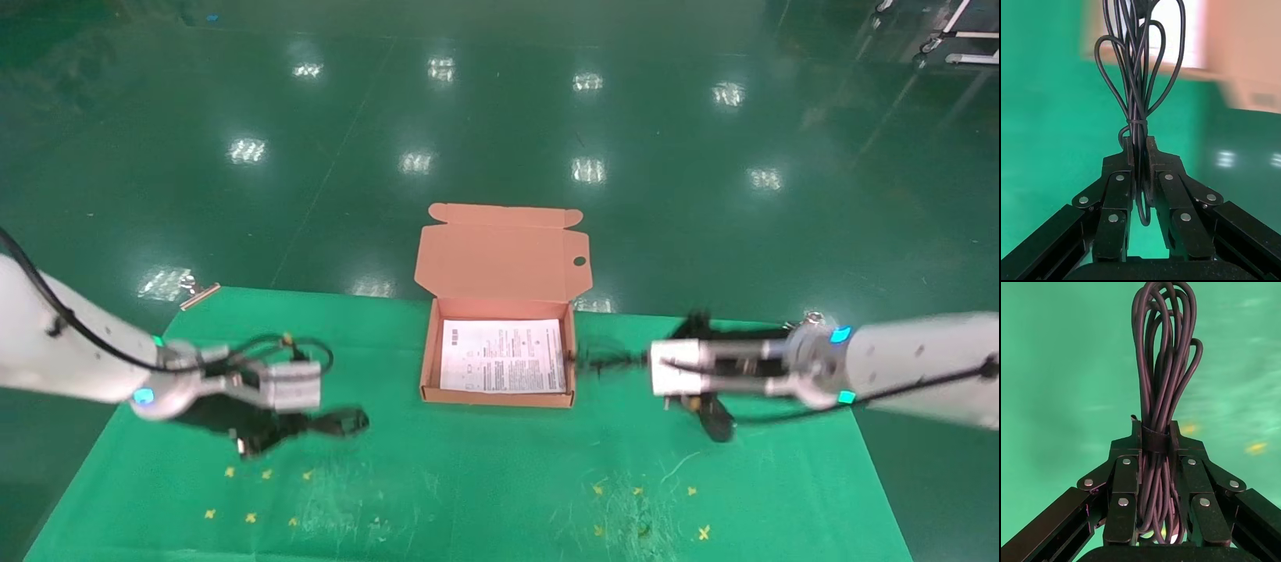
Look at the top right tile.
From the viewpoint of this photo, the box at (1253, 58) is 0.370 meters away.
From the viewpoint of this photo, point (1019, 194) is 0.276 meters away.
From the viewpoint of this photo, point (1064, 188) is 0.306 meters away.
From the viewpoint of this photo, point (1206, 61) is 0.368 meters away.
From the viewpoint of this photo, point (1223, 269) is 0.066 meters away.
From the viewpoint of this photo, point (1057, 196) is 0.302 meters away.
